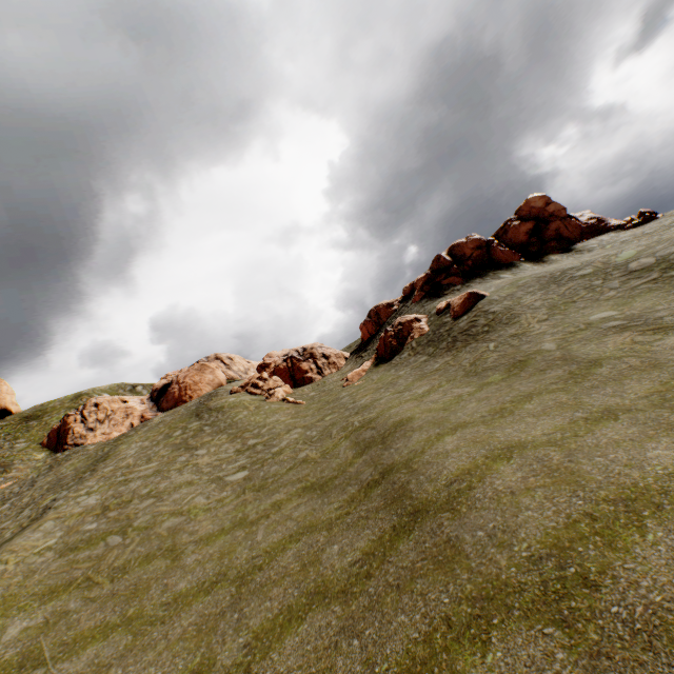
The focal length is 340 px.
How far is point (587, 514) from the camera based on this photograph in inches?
232

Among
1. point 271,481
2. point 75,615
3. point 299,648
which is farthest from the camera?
point 271,481

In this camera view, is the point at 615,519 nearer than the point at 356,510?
Yes

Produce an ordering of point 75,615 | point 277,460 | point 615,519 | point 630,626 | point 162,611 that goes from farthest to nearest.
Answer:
point 277,460
point 75,615
point 162,611
point 615,519
point 630,626

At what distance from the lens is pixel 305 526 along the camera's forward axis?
11.2 metres

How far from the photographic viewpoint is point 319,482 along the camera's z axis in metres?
14.0

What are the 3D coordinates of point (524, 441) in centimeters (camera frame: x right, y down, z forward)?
(497, 277, 891)

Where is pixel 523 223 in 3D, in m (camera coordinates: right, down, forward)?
(21.84, -13.23, 39.38)

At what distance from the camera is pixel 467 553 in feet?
21.1

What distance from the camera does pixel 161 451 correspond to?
2647 cm

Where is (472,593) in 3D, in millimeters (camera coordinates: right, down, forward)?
(2246, 4256, 5594)

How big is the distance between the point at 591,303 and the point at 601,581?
57.4ft

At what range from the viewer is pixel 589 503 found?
607 cm

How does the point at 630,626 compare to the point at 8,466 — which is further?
the point at 8,466

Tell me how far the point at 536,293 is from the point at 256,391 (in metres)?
27.3

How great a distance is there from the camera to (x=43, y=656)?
9805mm

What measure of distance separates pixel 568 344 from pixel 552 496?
10.8m

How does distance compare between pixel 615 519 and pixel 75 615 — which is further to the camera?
pixel 75 615

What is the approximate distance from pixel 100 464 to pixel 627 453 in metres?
34.8

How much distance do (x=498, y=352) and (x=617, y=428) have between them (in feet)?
33.7

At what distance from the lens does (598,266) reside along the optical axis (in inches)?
858

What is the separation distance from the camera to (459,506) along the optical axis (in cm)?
761

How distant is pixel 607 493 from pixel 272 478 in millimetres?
13992
